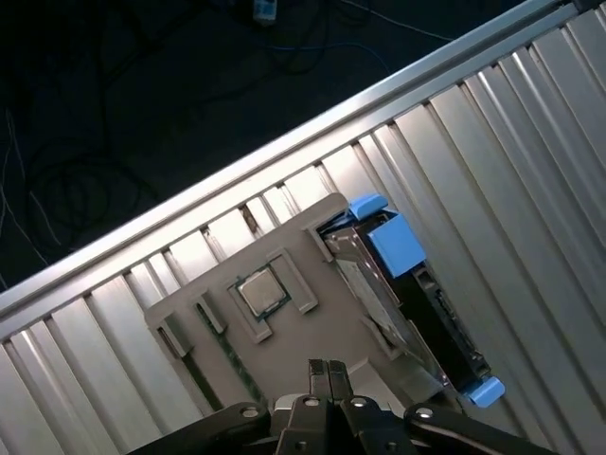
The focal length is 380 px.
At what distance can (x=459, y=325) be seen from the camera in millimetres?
191

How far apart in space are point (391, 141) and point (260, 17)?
1.024 meters

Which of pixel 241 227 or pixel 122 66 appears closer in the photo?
pixel 241 227

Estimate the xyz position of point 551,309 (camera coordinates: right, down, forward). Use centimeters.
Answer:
(23.6, 7.3, 35.3)

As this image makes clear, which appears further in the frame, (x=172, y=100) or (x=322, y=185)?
(x=172, y=100)

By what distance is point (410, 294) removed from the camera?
0.190 metres

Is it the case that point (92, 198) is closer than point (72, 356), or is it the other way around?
point (72, 356)

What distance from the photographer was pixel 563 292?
0.354 m

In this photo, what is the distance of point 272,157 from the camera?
34.3cm

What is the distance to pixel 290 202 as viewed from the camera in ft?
1.132

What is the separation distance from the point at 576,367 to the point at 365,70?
1051 millimetres

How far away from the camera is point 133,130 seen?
1136mm

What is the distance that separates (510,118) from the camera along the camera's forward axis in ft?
1.174

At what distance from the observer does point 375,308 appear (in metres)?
0.261

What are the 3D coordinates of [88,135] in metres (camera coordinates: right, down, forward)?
(-0.655, -0.298, 1.132)

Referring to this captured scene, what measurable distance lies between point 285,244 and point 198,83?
0.987m

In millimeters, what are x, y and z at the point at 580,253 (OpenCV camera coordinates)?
(267, 20, 356)

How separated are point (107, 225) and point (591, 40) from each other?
1174mm

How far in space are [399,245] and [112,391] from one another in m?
0.294

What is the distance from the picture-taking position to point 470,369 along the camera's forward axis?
0.620 ft

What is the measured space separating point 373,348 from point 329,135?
0.199 meters
